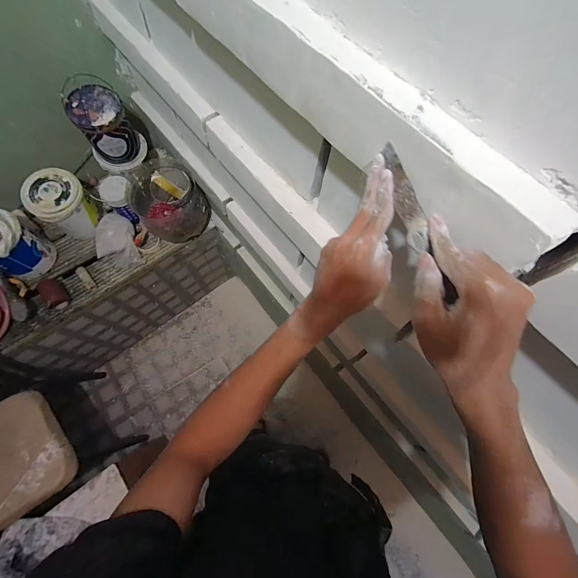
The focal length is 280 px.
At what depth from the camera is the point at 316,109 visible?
0.321m

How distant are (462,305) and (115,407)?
1.529 meters

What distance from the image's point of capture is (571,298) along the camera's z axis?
0.725ft

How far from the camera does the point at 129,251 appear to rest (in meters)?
0.995

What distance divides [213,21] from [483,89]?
35.8 cm

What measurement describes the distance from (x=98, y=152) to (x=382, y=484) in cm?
175.9

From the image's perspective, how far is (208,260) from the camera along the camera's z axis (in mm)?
1279

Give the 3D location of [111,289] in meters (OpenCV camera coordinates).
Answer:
(-0.646, 0.001, 1.015)

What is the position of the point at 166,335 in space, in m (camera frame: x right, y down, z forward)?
(-0.626, 0.237, 1.422)

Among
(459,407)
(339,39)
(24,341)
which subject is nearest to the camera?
(459,407)

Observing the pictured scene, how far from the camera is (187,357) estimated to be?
1.417 metres

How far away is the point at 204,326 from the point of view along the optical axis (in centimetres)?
146.1

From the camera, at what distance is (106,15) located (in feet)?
2.388

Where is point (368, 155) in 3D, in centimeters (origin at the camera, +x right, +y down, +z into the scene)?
(8.5, -14.4, 30.0)

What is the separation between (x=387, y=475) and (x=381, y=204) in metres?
1.447

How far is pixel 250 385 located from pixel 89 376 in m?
1.318

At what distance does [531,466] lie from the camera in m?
0.245

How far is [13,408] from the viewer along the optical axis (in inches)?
33.98

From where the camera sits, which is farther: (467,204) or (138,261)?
(138,261)

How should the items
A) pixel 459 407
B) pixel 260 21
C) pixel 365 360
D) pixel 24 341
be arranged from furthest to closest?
pixel 24 341 > pixel 365 360 > pixel 260 21 > pixel 459 407

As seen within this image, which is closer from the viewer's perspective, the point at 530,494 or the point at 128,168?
the point at 530,494

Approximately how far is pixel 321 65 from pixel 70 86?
924 mm

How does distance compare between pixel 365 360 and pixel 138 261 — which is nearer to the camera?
pixel 365 360
